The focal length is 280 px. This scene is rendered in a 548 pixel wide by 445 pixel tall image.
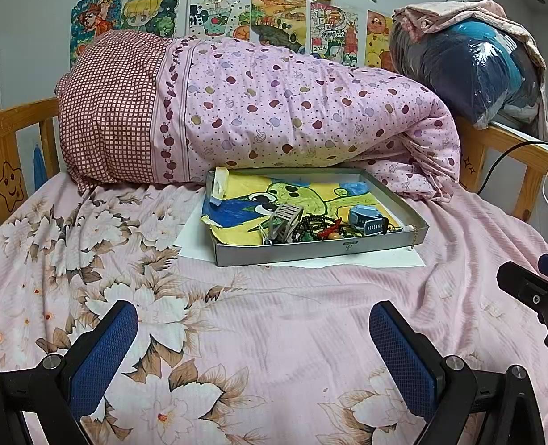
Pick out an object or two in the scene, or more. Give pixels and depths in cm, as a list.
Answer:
- floral bedsheet (257,325): 26.2 cm

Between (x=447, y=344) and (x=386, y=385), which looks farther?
(x=447, y=344)

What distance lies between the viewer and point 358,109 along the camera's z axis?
1.584ft

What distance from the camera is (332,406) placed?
18.5 centimetres

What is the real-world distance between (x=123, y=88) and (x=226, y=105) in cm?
21.5

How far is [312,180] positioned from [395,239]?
0.24 metres

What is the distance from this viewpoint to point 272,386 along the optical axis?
199 mm

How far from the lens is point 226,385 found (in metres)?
0.20

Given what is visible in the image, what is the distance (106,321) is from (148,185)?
51.0 cm

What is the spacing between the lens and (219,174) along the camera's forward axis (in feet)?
1.67

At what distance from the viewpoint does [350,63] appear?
1.16 meters

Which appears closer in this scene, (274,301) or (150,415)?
(150,415)

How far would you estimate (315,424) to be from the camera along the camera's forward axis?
0.17m

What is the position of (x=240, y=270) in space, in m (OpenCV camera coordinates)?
(-0.042, 0.060, 0.339)

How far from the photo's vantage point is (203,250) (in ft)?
1.21

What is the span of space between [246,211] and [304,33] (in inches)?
40.95

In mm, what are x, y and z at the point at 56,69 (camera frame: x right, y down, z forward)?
(-952, -696, 788)

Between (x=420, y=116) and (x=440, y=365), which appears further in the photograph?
(x=420, y=116)
